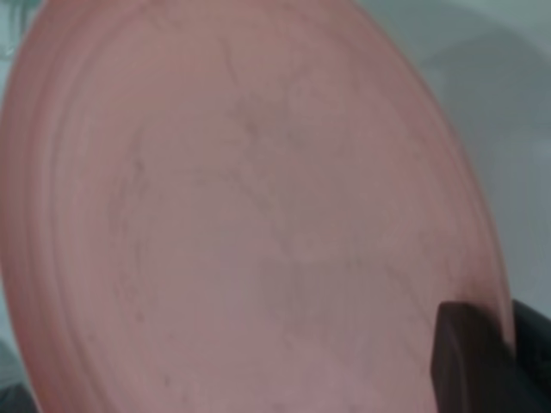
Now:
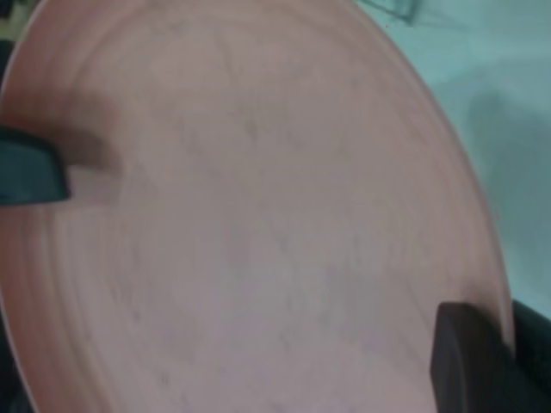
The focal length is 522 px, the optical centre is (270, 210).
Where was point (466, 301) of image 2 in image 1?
moved
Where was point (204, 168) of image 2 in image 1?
out of view
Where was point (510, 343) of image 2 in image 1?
on the gripper
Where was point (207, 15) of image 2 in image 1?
out of view
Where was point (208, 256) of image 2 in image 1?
out of view
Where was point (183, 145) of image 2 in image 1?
out of view
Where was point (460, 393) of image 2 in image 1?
on the gripper
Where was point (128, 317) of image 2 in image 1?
out of view
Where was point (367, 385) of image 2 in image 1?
out of view
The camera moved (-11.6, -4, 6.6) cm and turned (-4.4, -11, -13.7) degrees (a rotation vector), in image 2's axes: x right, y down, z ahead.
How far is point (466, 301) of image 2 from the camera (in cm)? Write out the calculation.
Match in image 1: it moved, so can't triangulate
Depth: about 12.1 cm
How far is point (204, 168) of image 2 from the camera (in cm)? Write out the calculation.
Match in image 1: out of view, so can't triangulate
Depth: about 17.1 cm
